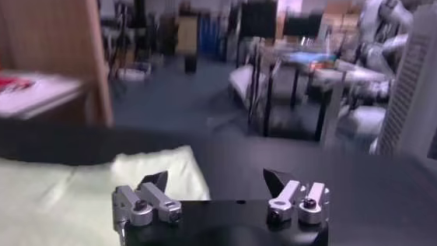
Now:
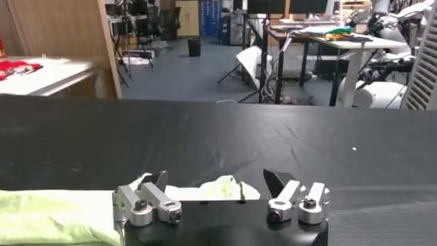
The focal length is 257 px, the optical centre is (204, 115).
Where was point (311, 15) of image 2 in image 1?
[304, 37]
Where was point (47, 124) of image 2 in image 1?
[29, 147]
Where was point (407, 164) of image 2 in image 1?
[353, 204]
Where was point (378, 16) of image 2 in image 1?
[365, 44]
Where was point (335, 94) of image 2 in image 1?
[322, 118]
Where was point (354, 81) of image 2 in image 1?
[337, 110]
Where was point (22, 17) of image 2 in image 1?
[18, 32]
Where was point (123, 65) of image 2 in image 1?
[118, 78]
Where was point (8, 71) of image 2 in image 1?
[0, 87]
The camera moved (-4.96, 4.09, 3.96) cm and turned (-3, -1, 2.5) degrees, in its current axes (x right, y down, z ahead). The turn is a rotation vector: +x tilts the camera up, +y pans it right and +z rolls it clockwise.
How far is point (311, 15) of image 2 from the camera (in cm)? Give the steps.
In image 1: (304, 37)
Lens distortion: small
Without the rotation = (304, 37) rotated by (3, 1, -2.5) degrees = (307, 17)
Parallax in x = 307 - 311 = -4 px, too small to triangulate
Depth by eye ≈ 361.3 cm
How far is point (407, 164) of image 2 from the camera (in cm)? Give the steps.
In image 1: (353, 204)
Lens distortion: small
Without the rotation = (353, 204) rotated by (3, 1, -2.5) degrees = (360, 183)
Parallax in x = 360 - 407 = -47 px
Pixels from centre = 360 - 204 = 156 px
Depth = (focal length * move right - pixels from centre * move ahead) / parallax = (257 * (-4.96) - 156 * 3.96) / (-47) = (-1274.72 - 617.76) / (-47) = -1892.48 / (-47) = 40.3 cm
